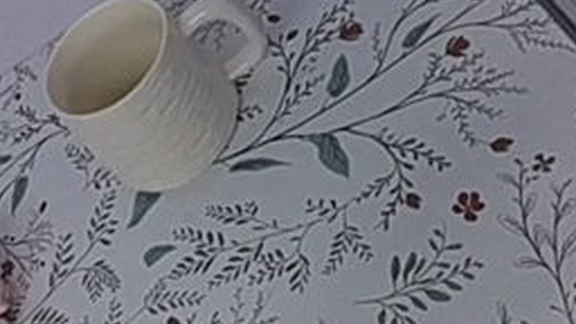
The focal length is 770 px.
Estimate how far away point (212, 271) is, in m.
0.421
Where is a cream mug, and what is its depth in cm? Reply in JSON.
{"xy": [138, 95], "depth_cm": 40.3}
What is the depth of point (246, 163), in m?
0.458
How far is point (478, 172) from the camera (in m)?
0.409
